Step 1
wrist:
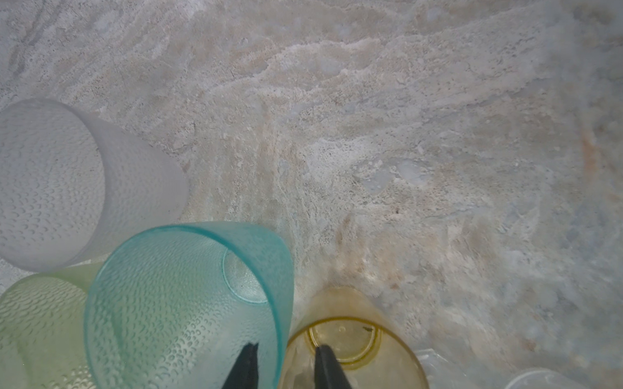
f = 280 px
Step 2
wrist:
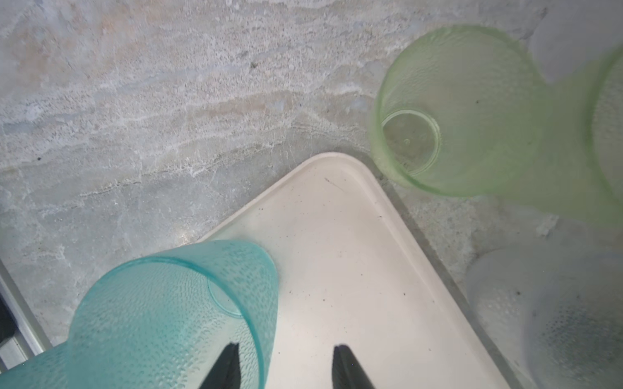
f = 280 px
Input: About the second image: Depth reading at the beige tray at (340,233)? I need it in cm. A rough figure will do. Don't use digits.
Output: Twenty-one centimetres
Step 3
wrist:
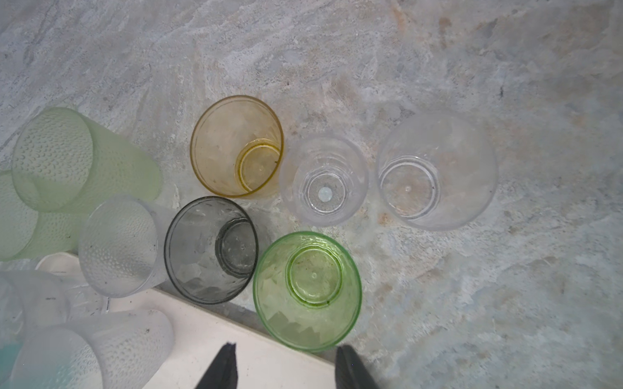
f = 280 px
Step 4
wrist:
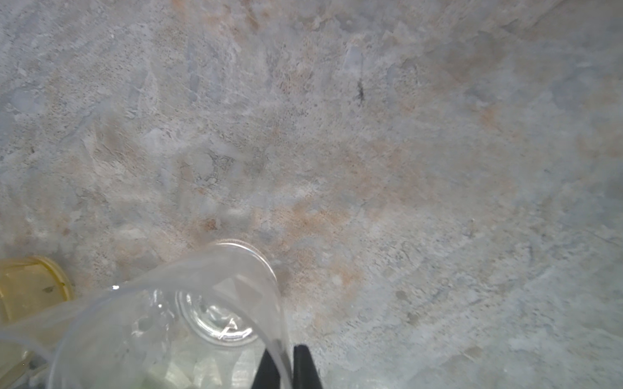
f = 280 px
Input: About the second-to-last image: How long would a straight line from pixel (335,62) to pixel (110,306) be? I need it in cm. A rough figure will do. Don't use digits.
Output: Thirty-four centimetres
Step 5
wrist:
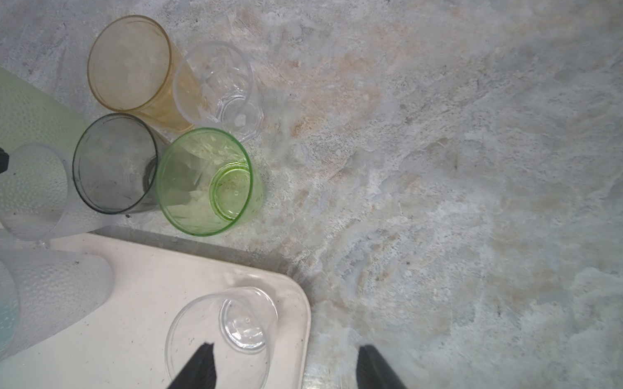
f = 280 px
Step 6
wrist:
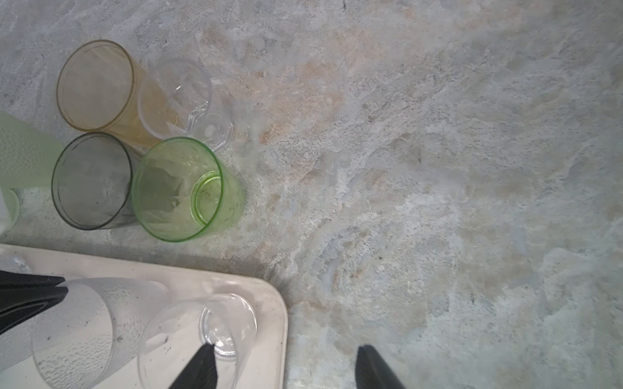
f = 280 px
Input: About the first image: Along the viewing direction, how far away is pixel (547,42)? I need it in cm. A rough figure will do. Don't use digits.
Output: Twenty centimetres
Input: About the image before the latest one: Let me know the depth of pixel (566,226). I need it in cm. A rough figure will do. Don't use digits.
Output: Twenty-five centimetres
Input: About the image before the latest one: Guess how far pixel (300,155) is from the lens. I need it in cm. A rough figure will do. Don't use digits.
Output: Twenty-seven centimetres
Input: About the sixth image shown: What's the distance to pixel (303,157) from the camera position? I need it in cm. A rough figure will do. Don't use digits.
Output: Twenty-seven centimetres
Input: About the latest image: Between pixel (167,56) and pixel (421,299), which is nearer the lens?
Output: Pixel (421,299)
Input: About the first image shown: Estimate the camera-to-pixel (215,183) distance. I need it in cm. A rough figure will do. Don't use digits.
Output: Twenty-two centimetres
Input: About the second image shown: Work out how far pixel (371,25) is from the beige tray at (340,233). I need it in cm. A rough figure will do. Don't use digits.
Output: Fifteen centimetres
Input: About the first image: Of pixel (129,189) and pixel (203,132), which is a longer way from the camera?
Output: Pixel (203,132)
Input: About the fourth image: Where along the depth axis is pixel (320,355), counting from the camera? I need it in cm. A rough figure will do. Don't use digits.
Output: Sixteen centimetres
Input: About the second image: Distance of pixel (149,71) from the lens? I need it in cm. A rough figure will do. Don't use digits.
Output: Twenty-two centimetres
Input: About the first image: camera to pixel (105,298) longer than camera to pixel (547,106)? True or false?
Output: False
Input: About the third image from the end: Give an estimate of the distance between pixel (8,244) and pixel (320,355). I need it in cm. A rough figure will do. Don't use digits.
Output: Twenty-one centimetres
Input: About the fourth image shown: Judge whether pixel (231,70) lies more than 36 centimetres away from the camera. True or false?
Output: False
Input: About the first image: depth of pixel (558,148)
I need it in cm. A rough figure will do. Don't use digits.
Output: Twenty centimetres
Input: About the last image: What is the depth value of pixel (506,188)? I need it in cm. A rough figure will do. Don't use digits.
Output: Twenty-five centimetres
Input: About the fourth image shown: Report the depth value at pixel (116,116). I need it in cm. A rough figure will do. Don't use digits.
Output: Fifteen centimetres
